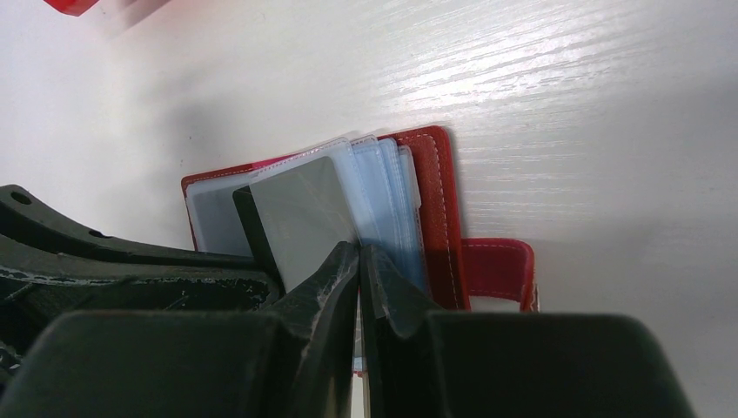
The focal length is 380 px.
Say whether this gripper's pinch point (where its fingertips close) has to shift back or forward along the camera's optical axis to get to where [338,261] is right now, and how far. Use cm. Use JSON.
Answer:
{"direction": "back", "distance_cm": 3.0}

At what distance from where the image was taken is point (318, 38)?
149mm

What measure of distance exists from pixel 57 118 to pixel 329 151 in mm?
278

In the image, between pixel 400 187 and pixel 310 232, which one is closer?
pixel 400 187

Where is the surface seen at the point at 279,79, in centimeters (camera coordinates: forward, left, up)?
(16.5, 3.8, 5.6)

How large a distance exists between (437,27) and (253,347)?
0.119 metres

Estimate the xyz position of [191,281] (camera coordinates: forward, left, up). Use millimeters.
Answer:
(150, 70, -30)

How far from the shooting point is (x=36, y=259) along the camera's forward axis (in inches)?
5.16

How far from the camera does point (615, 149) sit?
0.104 metres

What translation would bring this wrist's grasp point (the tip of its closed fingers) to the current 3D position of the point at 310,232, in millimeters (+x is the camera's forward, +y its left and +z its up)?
(9, 21, 8)

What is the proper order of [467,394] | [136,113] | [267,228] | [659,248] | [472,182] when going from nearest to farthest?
[467,394]
[659,248]
[472,182]
[267,228]
[136,113]

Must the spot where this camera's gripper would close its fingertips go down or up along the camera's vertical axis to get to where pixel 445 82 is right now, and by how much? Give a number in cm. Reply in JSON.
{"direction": "up", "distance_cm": 6.0}

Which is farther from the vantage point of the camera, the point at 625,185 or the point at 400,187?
the point at 400,187

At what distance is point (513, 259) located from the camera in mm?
123

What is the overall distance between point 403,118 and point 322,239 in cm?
5.9

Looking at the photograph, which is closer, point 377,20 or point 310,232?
point 377,20

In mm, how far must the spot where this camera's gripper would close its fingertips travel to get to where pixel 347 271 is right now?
35

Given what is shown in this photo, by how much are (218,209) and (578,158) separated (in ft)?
0.531

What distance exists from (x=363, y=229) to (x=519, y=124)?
0.066 m

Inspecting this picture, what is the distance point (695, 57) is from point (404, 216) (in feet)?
0.295

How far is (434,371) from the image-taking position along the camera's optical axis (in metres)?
0.037

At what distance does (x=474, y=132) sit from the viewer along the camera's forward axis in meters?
0.124

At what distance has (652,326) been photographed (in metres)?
0.108

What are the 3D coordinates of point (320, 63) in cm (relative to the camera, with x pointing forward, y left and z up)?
(15.1, 1.8, 5.8)

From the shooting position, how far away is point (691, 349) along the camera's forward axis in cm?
10.4

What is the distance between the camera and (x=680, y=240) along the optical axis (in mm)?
101

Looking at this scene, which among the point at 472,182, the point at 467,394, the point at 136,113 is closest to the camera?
the point at 467,394
